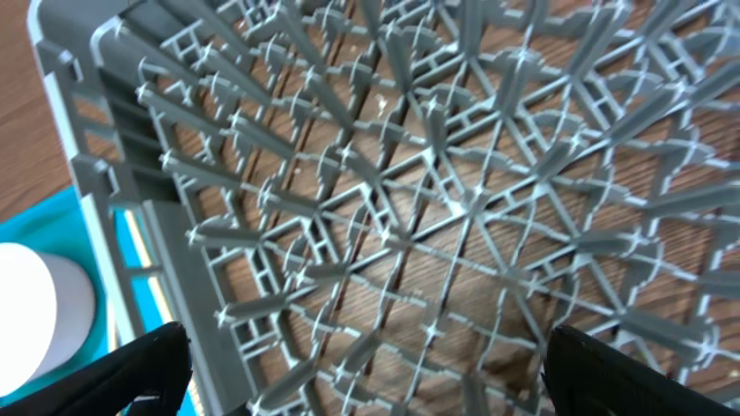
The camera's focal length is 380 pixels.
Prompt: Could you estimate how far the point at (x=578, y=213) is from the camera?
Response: The point at (x=578, y=213) sits about 10.0 inches away.

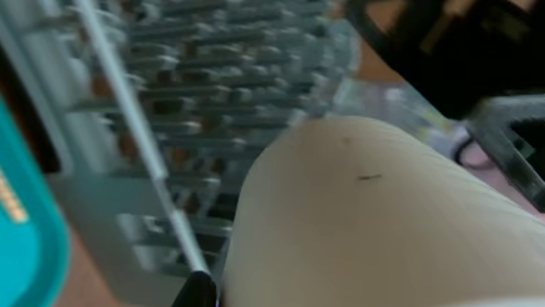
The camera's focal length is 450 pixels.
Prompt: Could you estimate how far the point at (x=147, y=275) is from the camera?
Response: The point at (x=147, y=275) sits about 13.7 inches away.

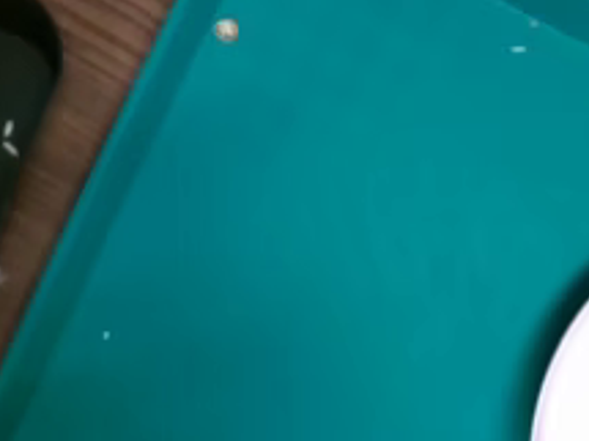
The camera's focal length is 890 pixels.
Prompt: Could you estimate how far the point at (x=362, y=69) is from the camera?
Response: The point at (x=362, y=69) sits about 13.9 inches away.

